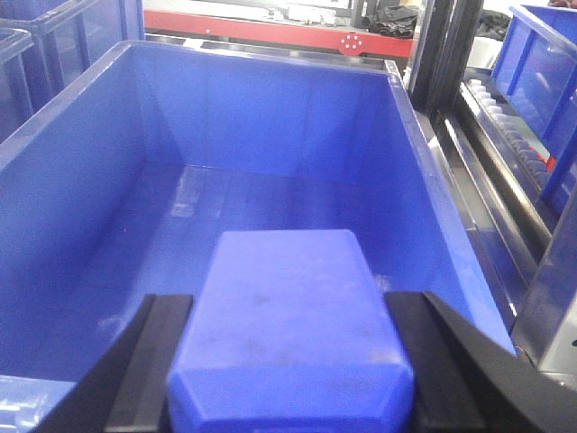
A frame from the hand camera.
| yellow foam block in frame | No |
| range offset pixel 191,106 behind the deep blue tote seen at 433,180 | 23 centimeters |
| pixel of the blue block | 288,334 |
| distance camera to pixel 178,65 | 57 centimeters |
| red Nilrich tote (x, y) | Not visible |
